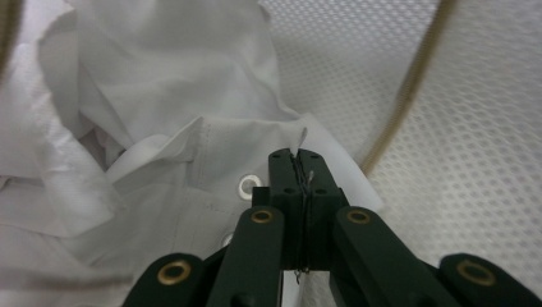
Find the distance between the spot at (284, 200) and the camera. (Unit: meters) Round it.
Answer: The camera sees the spot at (284, 200) at a depth of 0.08 meters.
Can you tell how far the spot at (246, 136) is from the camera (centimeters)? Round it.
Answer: The distance from the camera to the spot at (246, 136) is 14 centimeters.
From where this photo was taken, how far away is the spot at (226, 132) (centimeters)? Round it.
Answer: Seen from the camera, the spot at (226, 132) lies at a depth of 14 centimeters.
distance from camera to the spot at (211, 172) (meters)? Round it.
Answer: The spot at (211, 172) is at a depth of 0.14 meters.
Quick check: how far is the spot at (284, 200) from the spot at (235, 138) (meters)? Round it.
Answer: As the crow flies, the spot at (284, 200) to the spot at (235, 138) is 0.07 meters.
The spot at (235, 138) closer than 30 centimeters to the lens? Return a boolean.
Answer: True
